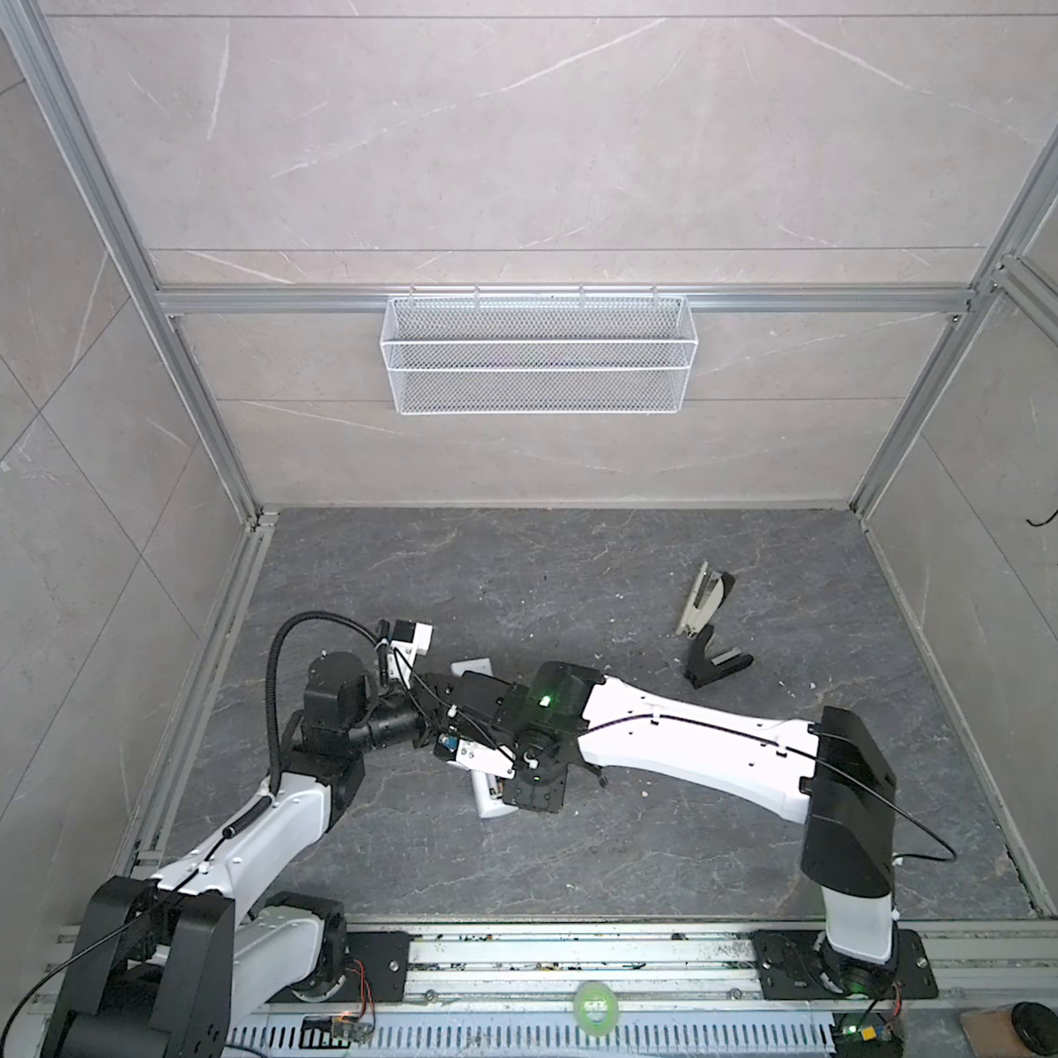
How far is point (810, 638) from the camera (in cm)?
104.2
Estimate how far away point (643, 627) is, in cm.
105.8
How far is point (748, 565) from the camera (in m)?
1.146
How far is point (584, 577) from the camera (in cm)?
112.4
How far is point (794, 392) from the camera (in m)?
1.076
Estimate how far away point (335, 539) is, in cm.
118.1
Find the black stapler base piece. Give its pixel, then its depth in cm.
(701, 670), 98.7 cm
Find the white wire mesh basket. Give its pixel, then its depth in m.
(426, 374), 1.003 m
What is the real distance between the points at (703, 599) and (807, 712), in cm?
23.2
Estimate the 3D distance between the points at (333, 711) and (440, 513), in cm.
62.2
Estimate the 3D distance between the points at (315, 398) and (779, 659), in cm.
87.1
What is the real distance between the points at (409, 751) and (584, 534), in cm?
50.0
